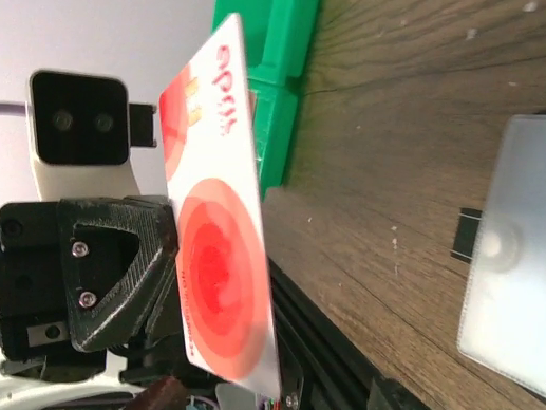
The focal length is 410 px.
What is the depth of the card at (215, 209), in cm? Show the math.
Actual span ~ 8.4 cm
Opposite edges: (200, 50), (233, 381)
Apparent span = sqrt((233 - 200)**2 + (381 - 50)**2) = 333 px
Distance = focal length * actual span / apparent span = 410 * 8.4 / 333 = 10.3 cm
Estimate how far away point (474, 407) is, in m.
0.188
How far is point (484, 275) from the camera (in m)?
0.158
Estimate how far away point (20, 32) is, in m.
0.565
